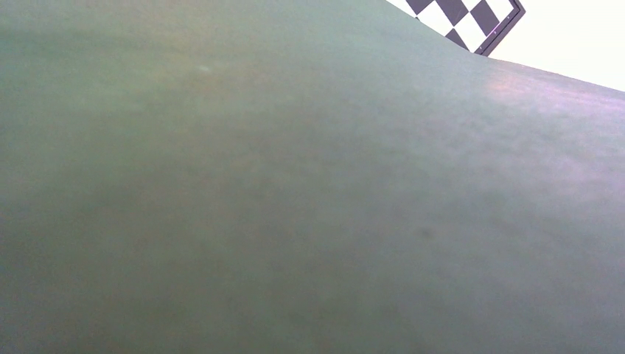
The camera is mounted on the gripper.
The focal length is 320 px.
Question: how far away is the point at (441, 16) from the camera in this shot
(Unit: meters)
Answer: 0.335 meters

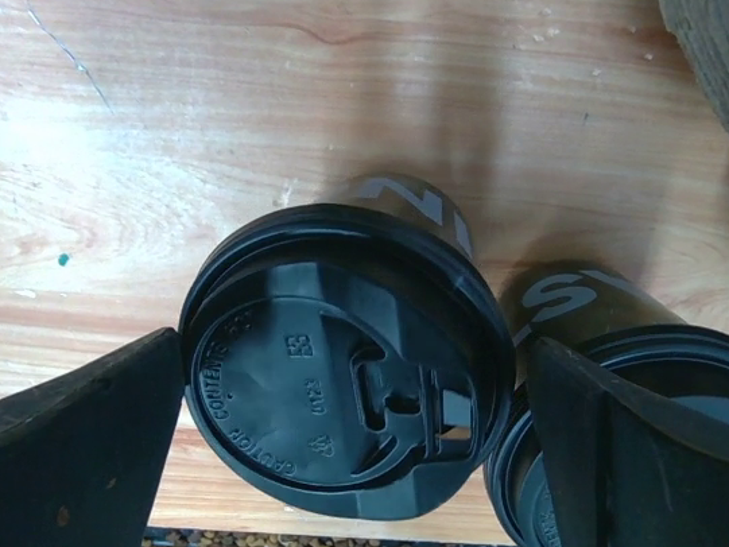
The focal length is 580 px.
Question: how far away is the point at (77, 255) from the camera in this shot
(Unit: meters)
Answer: 0.244 meters

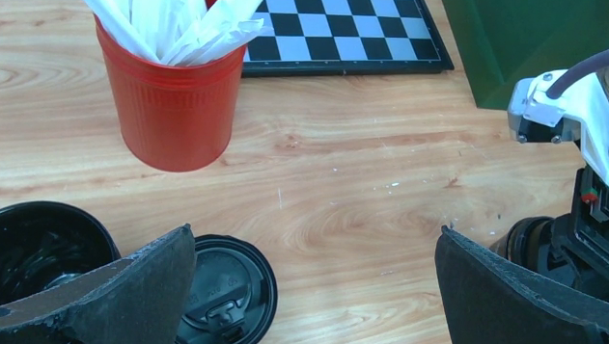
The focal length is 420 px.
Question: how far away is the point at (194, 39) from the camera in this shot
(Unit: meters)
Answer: 0.249 meters

